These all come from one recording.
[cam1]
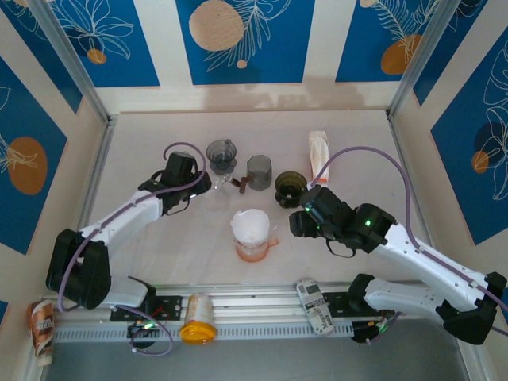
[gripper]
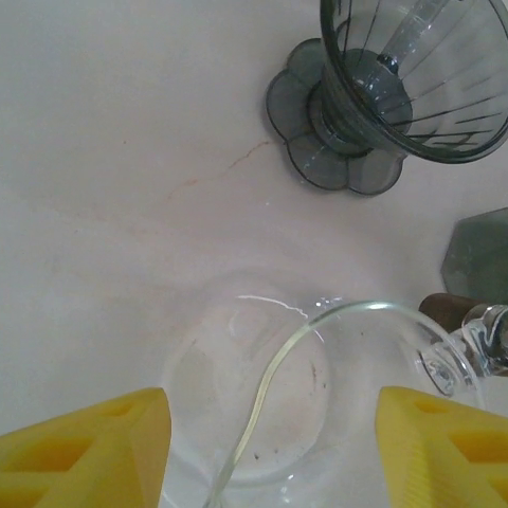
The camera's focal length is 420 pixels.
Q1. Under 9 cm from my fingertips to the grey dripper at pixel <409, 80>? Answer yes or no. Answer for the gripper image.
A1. no

